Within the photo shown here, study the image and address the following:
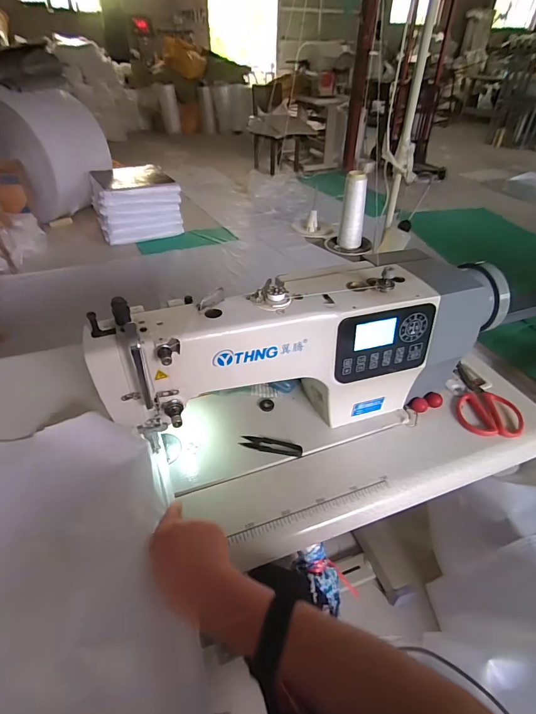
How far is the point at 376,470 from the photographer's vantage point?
0.561 metres

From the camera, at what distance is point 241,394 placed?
670 millimetres

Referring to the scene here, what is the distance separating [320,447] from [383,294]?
0.252 meters

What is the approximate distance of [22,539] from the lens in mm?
467

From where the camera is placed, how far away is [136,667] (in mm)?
362

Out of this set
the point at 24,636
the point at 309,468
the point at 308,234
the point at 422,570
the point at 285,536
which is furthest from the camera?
the point at 422,570

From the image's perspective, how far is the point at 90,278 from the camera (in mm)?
2294

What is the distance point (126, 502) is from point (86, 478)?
2.87 inches

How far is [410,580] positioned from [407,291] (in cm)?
99.8

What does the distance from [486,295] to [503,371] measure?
5.550 feet

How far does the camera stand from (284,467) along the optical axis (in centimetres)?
55.3

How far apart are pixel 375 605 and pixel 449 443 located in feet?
2.549

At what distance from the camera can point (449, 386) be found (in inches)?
27.88

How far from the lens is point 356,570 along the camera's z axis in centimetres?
116.4

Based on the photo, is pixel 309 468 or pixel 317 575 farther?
pixel 317 575

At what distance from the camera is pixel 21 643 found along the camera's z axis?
0.370 metres

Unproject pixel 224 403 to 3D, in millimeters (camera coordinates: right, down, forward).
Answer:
(-76, 80, 652)

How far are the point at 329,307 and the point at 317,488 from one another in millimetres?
256

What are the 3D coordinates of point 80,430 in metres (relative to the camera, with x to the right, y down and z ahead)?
(-0.280, 0.109, 0.559)

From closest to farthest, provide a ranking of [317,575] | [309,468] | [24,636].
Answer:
[24,636] < [309,468] < [317,575]

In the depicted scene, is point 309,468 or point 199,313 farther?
point 309,468

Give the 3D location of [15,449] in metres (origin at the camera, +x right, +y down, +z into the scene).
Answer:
(-0.368, 0.135, 0.546)

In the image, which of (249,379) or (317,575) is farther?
(317,575)
